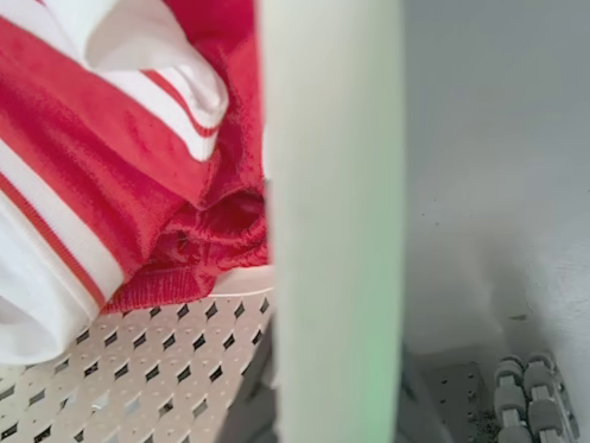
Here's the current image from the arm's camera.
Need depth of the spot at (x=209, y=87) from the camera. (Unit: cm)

approx. 15.8 centimeters

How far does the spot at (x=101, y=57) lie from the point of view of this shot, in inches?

approx. 5.7 inches

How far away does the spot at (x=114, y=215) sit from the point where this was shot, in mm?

approx. 176 millimeters

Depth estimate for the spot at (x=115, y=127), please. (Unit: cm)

approx. 16.4 centimeters

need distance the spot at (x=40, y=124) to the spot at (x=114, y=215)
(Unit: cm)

approx. 3.2 centimeters

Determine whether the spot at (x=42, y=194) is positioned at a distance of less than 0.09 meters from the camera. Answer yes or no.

no

